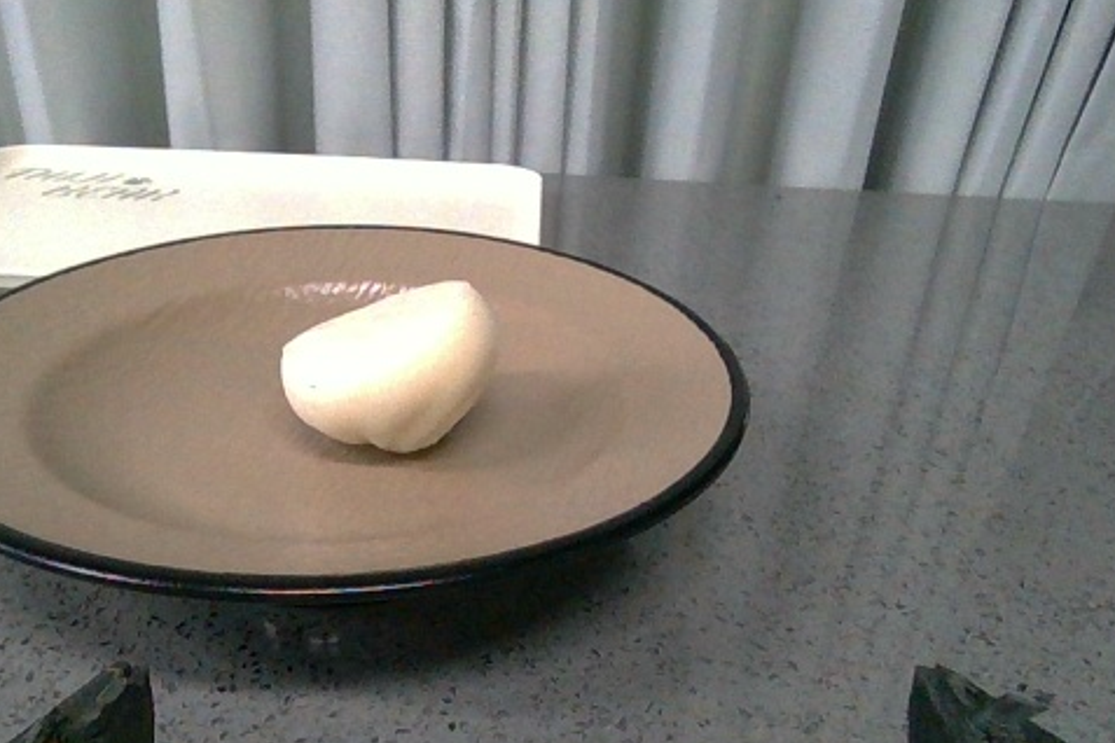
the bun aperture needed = 2.1 inches
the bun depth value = 9.1 inches
